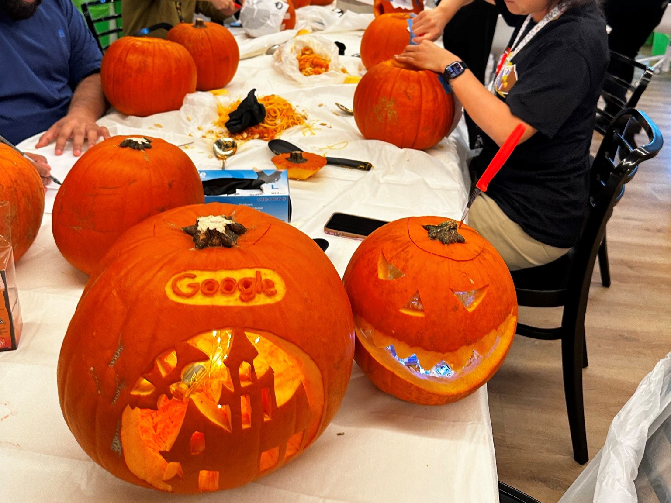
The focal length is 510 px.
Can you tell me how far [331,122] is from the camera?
6.07ft

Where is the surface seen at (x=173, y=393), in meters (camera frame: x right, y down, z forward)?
(-0.17, 0.15, 0.53)

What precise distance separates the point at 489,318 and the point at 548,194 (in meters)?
0.82

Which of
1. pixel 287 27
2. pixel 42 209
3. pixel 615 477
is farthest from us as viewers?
pixel 287 27

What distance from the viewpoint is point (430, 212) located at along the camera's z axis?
1.33m

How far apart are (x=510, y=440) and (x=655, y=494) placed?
815mm

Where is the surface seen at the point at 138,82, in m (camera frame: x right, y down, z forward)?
(-0.65, -0.56, 1.69)

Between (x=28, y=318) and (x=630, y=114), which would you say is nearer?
(x=28, y=318)

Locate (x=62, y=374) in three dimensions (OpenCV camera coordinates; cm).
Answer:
(-31, 14, 57)

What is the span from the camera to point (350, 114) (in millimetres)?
1918

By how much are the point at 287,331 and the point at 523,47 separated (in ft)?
3.87

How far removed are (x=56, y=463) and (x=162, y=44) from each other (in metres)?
1.50

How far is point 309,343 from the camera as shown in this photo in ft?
1.89

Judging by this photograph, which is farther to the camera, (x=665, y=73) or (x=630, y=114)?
(x=665, y=73)

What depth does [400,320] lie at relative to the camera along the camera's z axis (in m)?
0.70

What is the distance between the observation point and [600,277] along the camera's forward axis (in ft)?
8.13

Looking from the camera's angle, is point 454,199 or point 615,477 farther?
point 454,199

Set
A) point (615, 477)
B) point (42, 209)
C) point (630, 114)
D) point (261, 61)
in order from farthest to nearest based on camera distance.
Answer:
point (261, 61), point (630, 114), point (42, 209), point (615, 477)

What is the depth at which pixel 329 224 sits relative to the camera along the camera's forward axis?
119 cm

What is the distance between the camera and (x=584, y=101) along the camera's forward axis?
4.35ft

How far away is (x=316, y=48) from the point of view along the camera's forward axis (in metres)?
2.31

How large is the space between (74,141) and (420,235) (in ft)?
3.82

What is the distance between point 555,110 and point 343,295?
2.91ft
